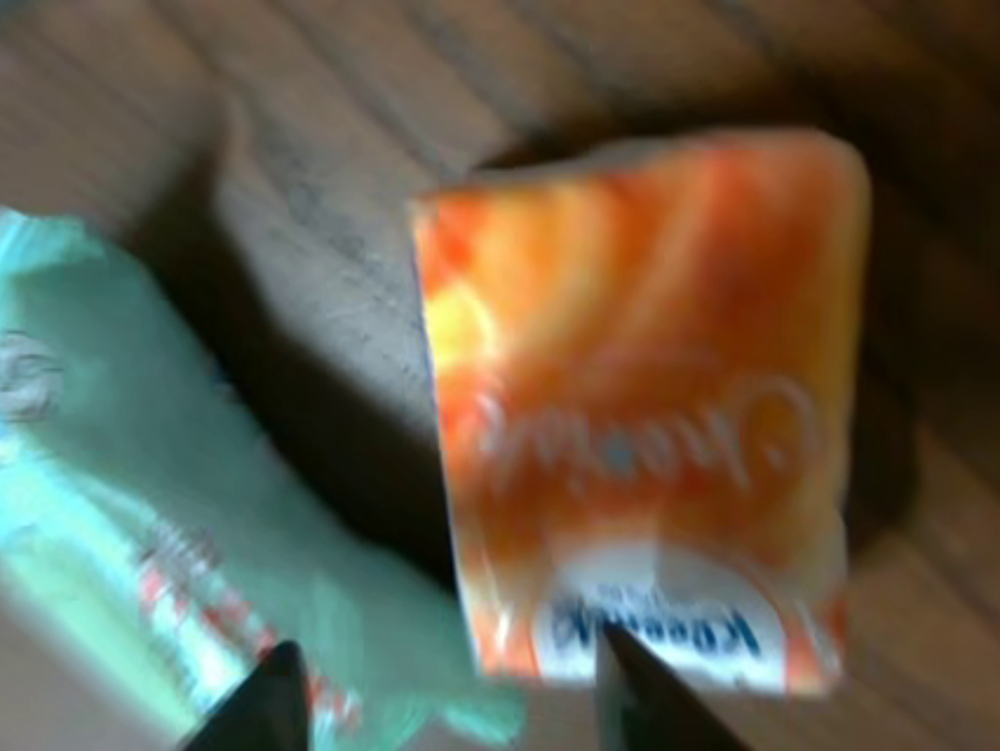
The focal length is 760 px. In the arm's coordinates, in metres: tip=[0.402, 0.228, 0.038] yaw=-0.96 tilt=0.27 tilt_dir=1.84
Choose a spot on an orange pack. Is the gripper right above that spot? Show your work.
Orange pack: at (639, 273)
Where the gripper would land: (461, 621)
Error right in the image ≈ 0.020 m
Error up in the image ≈ 0.052 m
Image right, in the arm's axes = (cos(yaw), sin(yaw)) = (cos(-0.96), sin(-0.96)) = (0.574, -0.819)
Image up, in the arm's axes = (-sin(yaw), cos(yaw)) = (0.819, 0.574)
Move = error right * image right + error up * image up = 0.020 * (0.574, -0.819) + 0.052 * (0.819, 0.574) = (0.054, 0.013) m
Target = tip + move = (0.402, 0.228) + (0.054, 0.013) = (0.456, 0.241) m
Length of the move = sqrt(0.054^2 + 0.013^2) = 0.056 m
Lined up (within 0.02 m)? 0.056 >= 0.02, so no
